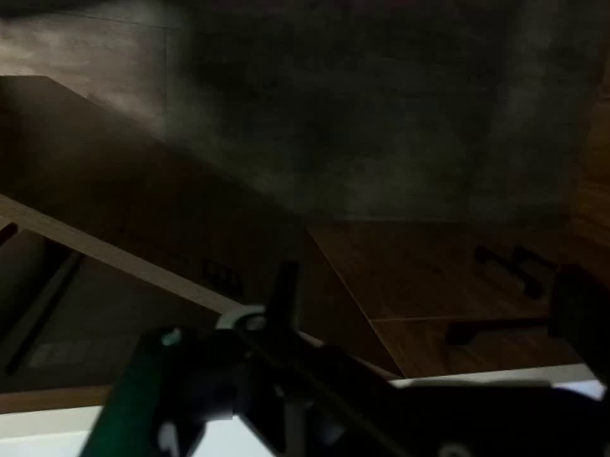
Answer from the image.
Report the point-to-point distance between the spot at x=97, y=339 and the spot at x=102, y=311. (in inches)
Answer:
3.7
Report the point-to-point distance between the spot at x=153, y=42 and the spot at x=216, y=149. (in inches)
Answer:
11.1
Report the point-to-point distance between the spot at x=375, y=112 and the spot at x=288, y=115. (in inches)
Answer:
9.6
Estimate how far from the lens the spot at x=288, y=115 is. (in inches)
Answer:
48.5
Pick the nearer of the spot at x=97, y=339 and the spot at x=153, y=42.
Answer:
spot at x=97, y=339
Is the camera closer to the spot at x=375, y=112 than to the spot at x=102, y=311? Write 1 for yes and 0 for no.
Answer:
0
